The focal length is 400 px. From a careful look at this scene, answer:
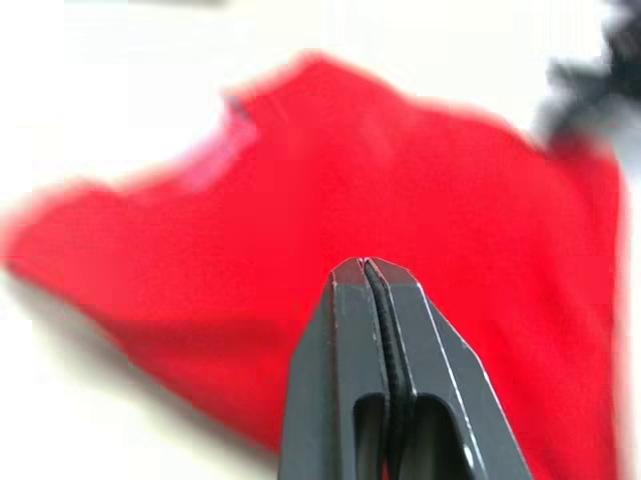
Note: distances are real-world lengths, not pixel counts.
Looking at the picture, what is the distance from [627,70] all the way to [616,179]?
9.4 cm

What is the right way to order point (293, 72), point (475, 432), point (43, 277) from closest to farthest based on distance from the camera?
1. point (475, 432)
2. point (43, 277)
3. point (293, 72)

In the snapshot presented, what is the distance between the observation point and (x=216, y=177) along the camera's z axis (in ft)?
0.710

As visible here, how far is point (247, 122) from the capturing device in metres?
0.261

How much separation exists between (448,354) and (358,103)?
9.77 inches

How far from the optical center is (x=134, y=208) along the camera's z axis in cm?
19.2

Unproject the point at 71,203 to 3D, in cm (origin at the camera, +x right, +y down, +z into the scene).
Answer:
(-12.1, -1.8, 19.3)

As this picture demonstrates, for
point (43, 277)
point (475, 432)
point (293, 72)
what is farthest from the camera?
point (293, 72)

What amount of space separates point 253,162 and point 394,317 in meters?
0.180

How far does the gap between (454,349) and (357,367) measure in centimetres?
1.7

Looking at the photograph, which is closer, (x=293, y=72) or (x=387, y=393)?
(x=387, y=393)

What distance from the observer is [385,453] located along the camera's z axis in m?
0.062

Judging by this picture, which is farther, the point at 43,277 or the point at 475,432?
the point at 43,277

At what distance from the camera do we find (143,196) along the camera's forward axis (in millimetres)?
199

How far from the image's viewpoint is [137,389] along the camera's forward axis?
13.5 cm

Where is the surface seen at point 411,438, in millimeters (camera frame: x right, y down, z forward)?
(14, 30, 60)

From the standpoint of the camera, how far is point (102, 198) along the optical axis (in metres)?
0.196

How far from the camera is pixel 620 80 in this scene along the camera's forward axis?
265 millimetres

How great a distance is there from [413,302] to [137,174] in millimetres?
190

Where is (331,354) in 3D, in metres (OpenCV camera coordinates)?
(0.002, 0.018, 0.063)

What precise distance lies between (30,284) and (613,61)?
37.3cm

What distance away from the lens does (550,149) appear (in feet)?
0.826
